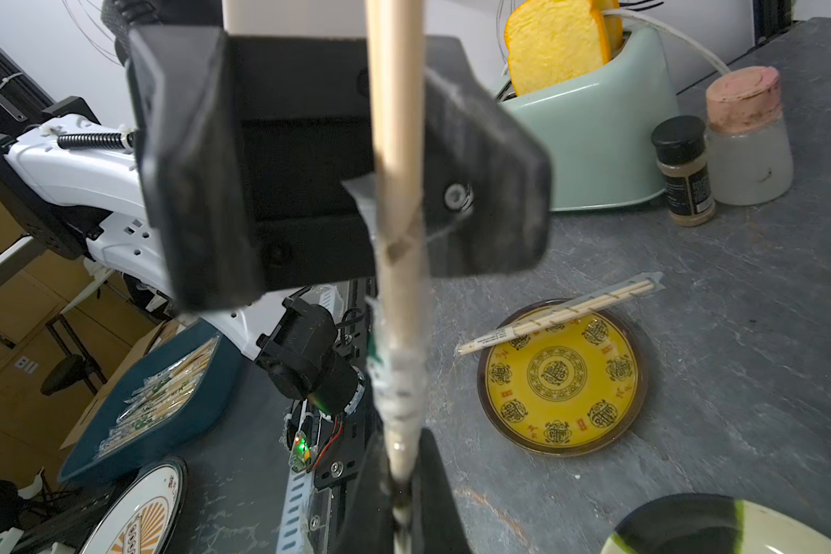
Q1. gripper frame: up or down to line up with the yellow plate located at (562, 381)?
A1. down

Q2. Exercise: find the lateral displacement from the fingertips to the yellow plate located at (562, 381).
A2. right 0.152 meters

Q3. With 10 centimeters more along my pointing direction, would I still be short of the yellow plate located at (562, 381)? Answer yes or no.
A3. yes

